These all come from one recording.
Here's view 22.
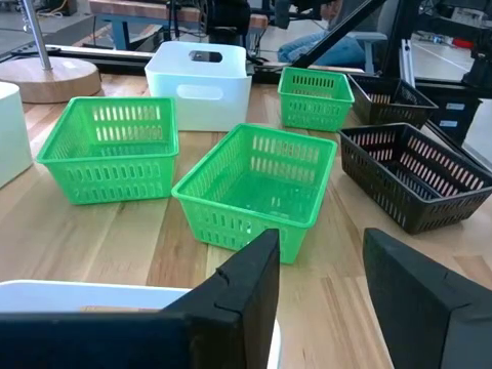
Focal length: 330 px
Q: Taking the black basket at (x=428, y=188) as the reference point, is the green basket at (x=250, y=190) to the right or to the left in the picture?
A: left
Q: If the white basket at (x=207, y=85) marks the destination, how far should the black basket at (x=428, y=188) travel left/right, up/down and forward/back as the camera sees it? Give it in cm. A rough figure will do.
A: 28 cm left, 14 cm up and 2 cm forward
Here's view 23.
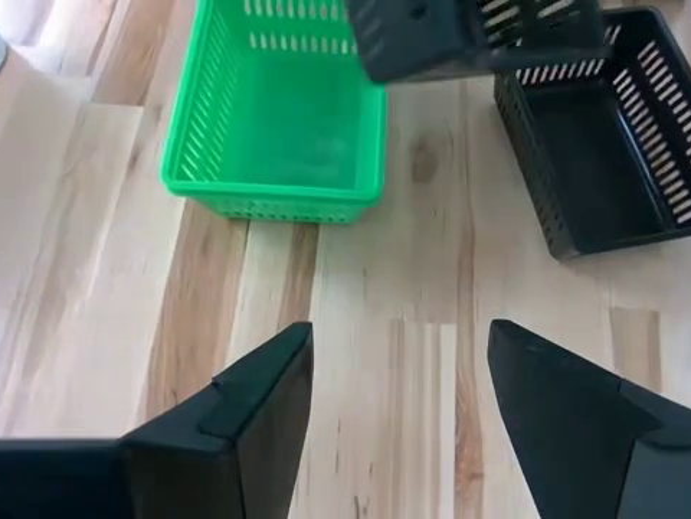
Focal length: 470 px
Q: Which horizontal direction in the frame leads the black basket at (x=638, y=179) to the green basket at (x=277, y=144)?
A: left
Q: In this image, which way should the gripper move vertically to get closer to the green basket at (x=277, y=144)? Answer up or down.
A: up
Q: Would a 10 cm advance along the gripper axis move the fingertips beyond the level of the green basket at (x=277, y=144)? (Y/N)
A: N
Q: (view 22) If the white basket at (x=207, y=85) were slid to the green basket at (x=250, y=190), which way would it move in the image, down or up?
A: down
